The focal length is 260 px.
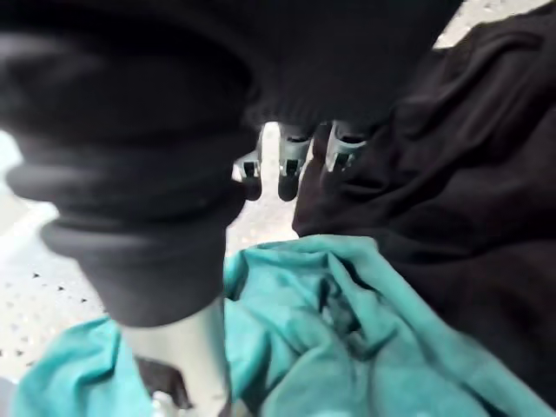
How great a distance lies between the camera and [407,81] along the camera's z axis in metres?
0.076

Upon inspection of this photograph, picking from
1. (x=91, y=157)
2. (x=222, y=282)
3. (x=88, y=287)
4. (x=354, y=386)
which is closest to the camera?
(x=91, y=157)

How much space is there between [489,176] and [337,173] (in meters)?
0.077

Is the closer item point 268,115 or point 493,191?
point 268,115

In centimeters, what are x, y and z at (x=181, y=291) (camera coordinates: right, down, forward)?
(-2.1, 1.6, 6.0)

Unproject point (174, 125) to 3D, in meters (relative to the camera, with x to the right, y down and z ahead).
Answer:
(-0.017, -0.017, 0.047)

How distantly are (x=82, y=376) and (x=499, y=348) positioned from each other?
20.1cm

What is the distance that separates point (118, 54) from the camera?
0.125 feet

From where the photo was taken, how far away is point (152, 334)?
62mm

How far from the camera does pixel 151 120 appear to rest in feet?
0.148

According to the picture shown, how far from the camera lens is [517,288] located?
121 mm

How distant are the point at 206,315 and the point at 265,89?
0.056 metres

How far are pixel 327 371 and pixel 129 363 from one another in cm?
10.4

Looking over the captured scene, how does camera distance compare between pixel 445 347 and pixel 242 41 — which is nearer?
pixel 242 41

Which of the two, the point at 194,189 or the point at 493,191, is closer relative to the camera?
the point at 194,189

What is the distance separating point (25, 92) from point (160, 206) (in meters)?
0.026

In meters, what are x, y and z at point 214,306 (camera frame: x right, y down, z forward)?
(-0.014, 0.021, 0.066)

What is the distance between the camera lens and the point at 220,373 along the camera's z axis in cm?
7.4

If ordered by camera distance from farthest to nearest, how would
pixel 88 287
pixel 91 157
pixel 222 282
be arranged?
1. pixel 88 287
2. pixel 222 282
3. pixel 91 157

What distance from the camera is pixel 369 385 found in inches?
4.56

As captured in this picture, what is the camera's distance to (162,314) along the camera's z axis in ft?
0.200

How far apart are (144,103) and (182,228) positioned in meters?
0.025

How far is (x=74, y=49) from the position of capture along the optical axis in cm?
3.8
